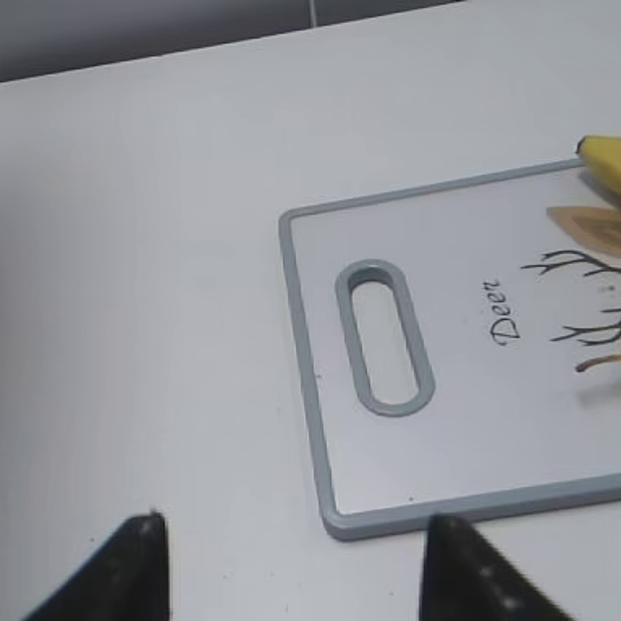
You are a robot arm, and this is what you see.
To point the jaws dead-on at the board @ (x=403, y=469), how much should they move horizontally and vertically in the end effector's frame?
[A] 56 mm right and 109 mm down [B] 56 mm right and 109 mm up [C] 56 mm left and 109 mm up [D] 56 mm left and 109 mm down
A
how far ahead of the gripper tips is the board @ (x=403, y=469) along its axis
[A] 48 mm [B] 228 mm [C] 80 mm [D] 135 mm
B
